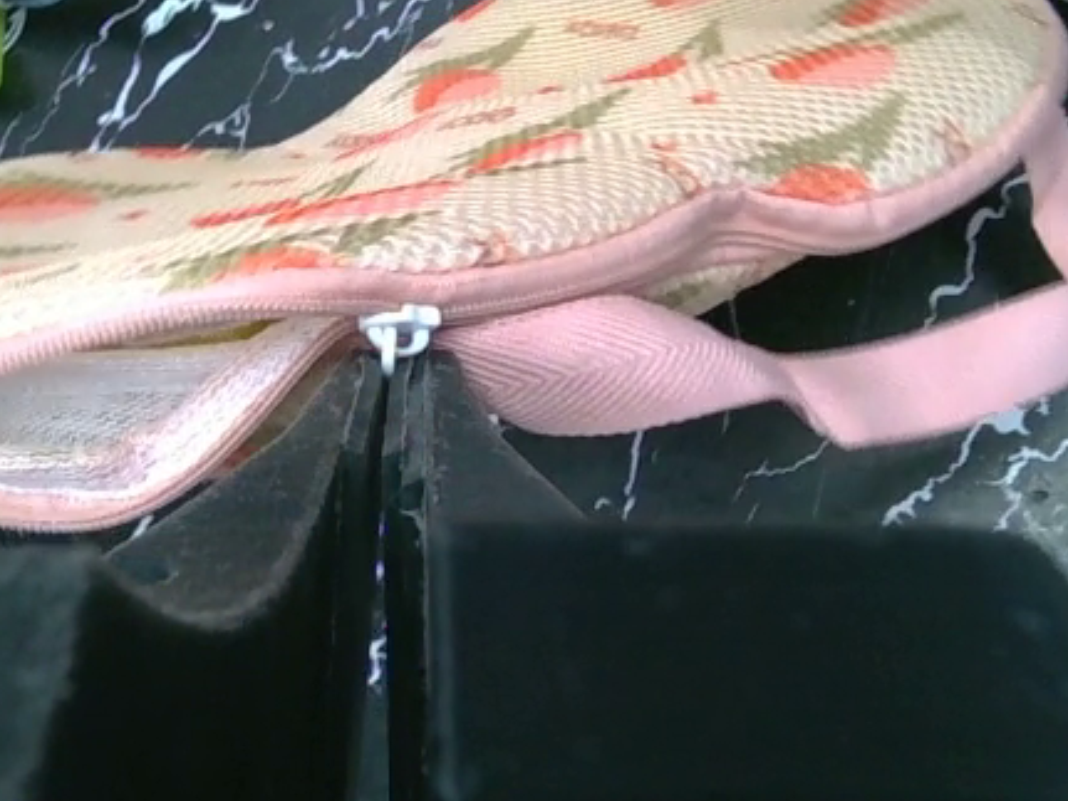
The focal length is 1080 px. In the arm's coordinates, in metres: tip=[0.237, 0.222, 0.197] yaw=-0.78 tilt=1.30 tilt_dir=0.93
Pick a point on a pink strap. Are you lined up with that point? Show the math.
Pink strap: pixel (598, 368)
Where the gripper would land if it went straight down: (688, 522)
Error right in the picture ≈ 0.025 m (measured in the arm's xy plane; from this camera angle, the point appears left of the landing spot)
Error up in the picture ≈ 0.001 m
Picture right, in the arm's axes = (cos(yaw), sin(yaw)) = (cos(-0.78), sin(-0.78)) = (0.711, -0.703)
Picture up, in the arm's axes = (-sin(yaw), cos(yaw)) = (0.703, 0.711)
Move = error right × picture right + error up × picture up = 0.025 × (0.711, -0.703) + 0.001 × (0.703, 0.711) = (0.018, -0.017) m
Goal = tip + move = (0.237, 0.222) + (0.018, -0.017) = (0.255, 0.205) m
Length of the move = √(0.018² + (-0.017)²) = 0.025 m
Lined up (within 0.02 m)? 0.025 ≥ 0.02, so no
